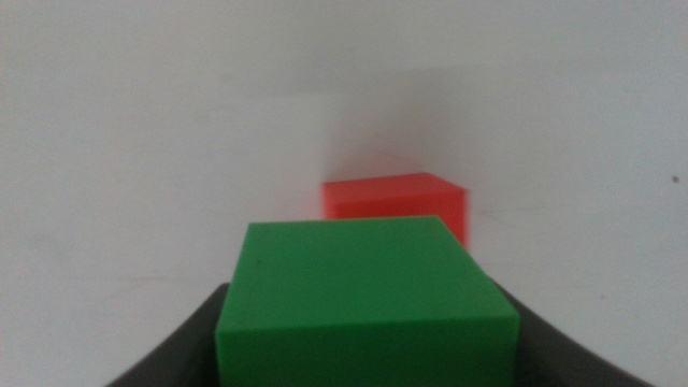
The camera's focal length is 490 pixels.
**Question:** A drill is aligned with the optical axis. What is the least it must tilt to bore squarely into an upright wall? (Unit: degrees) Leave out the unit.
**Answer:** 80

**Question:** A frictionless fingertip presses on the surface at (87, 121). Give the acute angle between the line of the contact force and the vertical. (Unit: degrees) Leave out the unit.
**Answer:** 0

